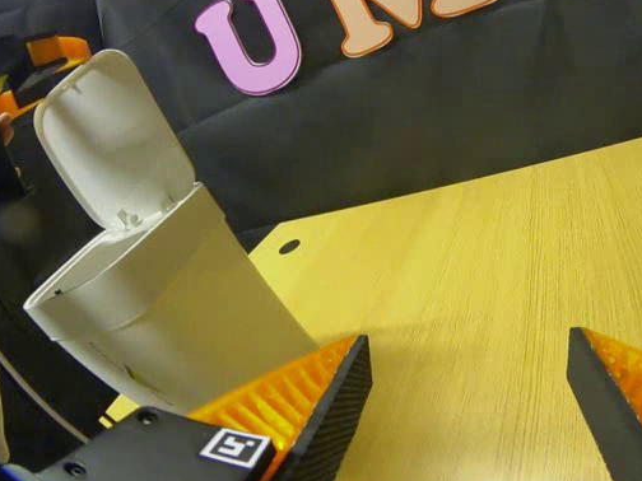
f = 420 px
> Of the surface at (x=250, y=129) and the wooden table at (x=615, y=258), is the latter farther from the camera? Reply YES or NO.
NO
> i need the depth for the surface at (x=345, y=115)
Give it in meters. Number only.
0.854
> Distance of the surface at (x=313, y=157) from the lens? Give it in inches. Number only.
37.7
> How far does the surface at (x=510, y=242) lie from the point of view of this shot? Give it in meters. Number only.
0.519
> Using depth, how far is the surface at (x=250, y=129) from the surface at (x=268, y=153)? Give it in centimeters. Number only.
8.3
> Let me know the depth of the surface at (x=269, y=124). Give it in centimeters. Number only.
97.1
